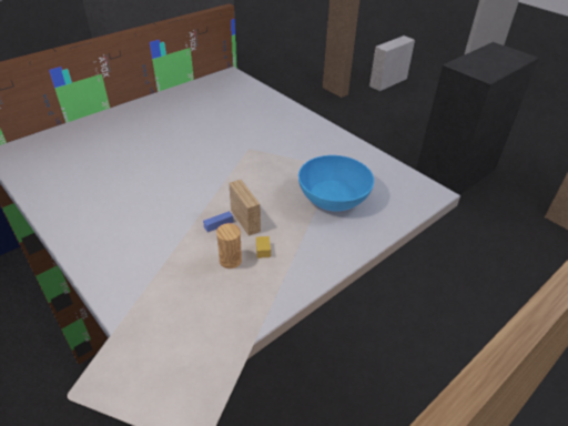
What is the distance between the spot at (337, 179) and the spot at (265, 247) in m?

0.262 meters

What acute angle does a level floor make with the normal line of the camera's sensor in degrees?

42°

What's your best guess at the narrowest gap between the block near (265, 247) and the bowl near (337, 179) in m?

0.117 meters

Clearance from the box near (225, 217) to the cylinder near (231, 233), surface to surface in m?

0.064 meters

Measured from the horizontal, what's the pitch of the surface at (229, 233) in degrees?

1°

